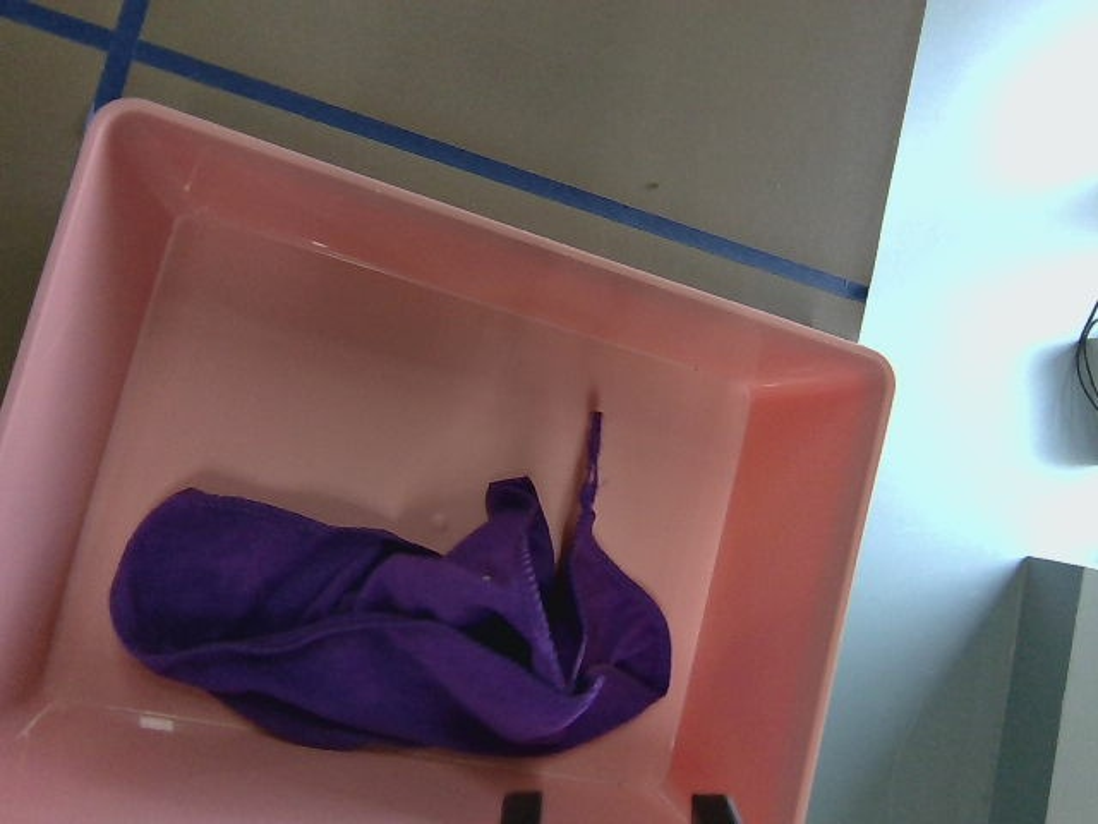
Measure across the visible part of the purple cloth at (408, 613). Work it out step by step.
Real span ≈ 22.7 cm
Edge pixels: (144, 664), (625, 573)
Apparent span = √((625 − 144)² + (664 − 573)²) = 490 px
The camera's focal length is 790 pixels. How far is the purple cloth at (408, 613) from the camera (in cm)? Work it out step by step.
Distance from the camera = focal length × real span ÷ apparent span = 790 × 22.7 ÷ 490 = 36.6 cm
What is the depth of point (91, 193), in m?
0.266
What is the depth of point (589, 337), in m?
0.413
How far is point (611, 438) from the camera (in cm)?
41.5
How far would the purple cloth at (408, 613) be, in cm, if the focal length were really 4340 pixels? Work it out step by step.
Distance from the camera = focal length × real span ÷ apparent span = 4340 × 22.7 ÷ 490 = 201.1 cm
